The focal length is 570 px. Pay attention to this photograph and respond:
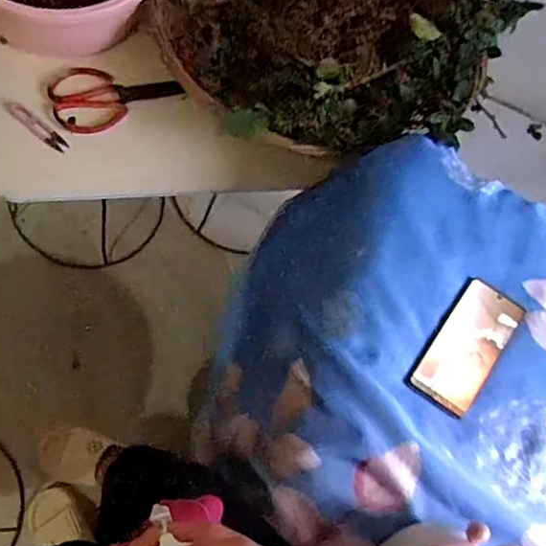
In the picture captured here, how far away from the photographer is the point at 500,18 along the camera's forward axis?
915mm

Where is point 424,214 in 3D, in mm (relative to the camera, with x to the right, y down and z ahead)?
(175, -65, 738)

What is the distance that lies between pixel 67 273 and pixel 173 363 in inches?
12.13

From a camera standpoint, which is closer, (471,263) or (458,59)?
(471,263)

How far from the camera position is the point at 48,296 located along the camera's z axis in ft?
3.864

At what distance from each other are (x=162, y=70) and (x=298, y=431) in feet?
1.751

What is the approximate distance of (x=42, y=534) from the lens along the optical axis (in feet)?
3.030

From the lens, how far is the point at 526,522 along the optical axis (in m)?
0.639

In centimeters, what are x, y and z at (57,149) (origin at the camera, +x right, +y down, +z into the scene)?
(-30.9, -17.6, 80.6)

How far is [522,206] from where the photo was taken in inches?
30.59

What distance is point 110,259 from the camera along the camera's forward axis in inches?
47.97

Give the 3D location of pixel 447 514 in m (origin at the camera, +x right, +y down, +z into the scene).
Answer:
(0.185, 0.260, 0.618)

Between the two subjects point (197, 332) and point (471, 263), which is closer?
point (471, 263)

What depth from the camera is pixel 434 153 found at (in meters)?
0.774

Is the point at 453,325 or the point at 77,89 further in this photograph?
the point at 77,89

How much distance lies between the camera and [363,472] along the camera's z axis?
0.614 meters

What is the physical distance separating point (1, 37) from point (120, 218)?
17.11 inches

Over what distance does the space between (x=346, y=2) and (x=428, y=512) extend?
671mm

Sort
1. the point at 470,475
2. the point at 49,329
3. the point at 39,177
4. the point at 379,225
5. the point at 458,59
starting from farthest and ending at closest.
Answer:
the point at 49,329 → the point at 458,59 → the point at 39,177 → the point at 379,225 → the point at 470,475

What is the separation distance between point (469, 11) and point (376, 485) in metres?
0.667

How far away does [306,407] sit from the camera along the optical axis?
64.2 centimetres

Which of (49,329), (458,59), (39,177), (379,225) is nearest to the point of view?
(379,225)

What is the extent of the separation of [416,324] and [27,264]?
2.827ft
